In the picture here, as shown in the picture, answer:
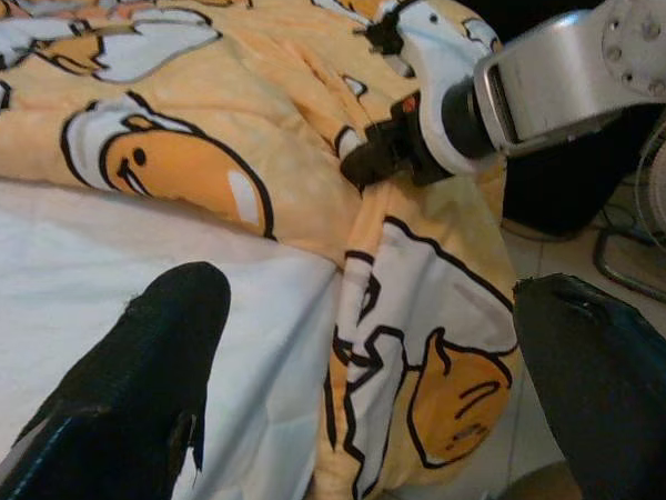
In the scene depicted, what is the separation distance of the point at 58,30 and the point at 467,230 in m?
0.428

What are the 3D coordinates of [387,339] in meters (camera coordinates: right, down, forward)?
(0.036, 0.059, 0.297)

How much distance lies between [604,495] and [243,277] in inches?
9.83

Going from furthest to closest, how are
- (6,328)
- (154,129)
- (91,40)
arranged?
1. (91,40)
2. (154,129)
3. (6,328)

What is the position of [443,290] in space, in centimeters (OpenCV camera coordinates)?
(8.2, 3.0, 33.8)

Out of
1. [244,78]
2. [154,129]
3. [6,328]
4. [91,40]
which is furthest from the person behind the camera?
[91,40]

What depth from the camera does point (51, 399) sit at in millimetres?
59

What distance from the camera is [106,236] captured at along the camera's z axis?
31.0cm

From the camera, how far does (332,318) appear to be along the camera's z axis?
299 millimetres

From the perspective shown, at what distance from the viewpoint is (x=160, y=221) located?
0.323 metres

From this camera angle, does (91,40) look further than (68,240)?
Yes

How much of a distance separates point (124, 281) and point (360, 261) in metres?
0.150

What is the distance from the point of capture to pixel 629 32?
0.178 metres

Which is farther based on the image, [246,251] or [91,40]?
[91,40]

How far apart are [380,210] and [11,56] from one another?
33.1 cm

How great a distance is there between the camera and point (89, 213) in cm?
32.2

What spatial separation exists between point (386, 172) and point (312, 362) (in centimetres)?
13.2

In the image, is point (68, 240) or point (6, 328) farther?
point (68, 240)

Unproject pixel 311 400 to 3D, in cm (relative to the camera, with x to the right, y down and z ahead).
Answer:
(-1.3, 9.4, 28.1)

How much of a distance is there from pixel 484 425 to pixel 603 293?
380mm

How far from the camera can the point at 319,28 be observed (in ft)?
1.848

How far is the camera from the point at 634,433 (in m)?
0.063

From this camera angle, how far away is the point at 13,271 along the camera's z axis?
282mm
